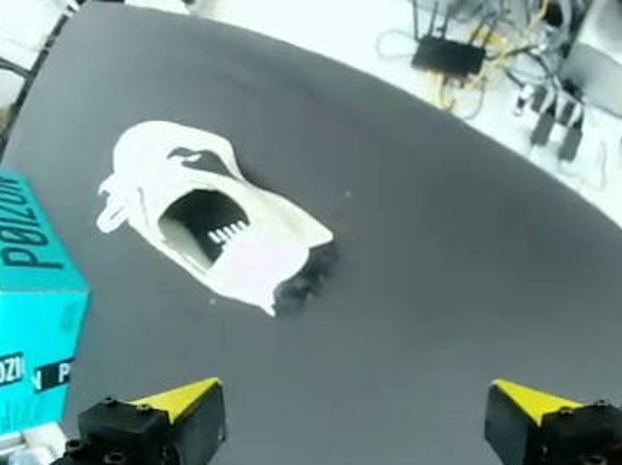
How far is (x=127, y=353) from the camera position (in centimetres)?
41.9

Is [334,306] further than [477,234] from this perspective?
Yes

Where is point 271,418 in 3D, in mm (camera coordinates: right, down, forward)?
(-43, 182, 332)

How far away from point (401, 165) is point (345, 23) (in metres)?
1.180

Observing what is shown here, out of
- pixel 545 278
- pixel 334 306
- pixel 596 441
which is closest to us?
pixel 596 441

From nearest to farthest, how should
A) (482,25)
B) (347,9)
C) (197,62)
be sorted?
(197,62)
(482,25)
(347,9)

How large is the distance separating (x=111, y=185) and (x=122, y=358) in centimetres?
23.0

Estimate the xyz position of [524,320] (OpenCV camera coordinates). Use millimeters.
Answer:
(171, 71, 258)

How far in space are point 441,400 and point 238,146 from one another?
31.7cm

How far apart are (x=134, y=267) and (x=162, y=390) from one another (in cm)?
15.2

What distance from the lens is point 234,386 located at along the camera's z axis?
0.352m

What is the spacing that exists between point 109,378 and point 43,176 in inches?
16.05

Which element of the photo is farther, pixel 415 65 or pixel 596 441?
pixel 415 65

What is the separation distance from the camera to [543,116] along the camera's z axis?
789mm

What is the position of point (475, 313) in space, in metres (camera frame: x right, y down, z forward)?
(0.132, 0.066, 0.275)

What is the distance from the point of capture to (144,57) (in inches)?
19.04

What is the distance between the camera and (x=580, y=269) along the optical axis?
0.800ft

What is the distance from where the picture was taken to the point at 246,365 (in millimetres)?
348

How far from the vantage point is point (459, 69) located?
908mm

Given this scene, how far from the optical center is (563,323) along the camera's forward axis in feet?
0.802

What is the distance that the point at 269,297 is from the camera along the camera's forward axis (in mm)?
261

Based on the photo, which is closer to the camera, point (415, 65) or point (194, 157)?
point (194, 157)

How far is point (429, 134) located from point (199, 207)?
0.738 ft
